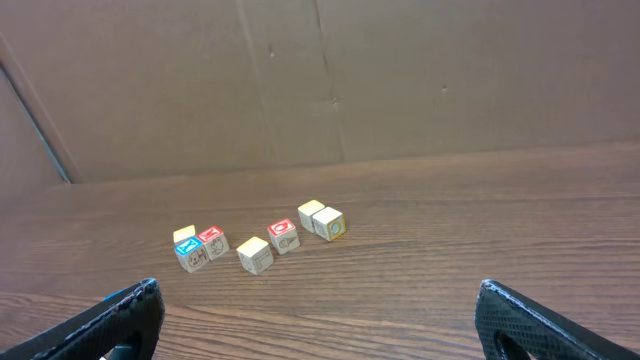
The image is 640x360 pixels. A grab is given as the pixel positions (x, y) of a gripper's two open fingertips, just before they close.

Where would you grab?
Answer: [[265, 236], [308, 250]]

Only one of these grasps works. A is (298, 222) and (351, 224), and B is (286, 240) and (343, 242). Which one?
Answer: A

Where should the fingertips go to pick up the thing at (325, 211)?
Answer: [[297, 223], [350, 227]]

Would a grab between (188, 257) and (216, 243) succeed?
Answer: No

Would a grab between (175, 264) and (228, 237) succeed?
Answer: Yes

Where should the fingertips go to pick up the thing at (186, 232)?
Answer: [[173, 260], [227, 235]]

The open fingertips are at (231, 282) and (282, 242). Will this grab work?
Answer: No

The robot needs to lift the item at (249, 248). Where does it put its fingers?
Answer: [[229, 261], [289, 261]]

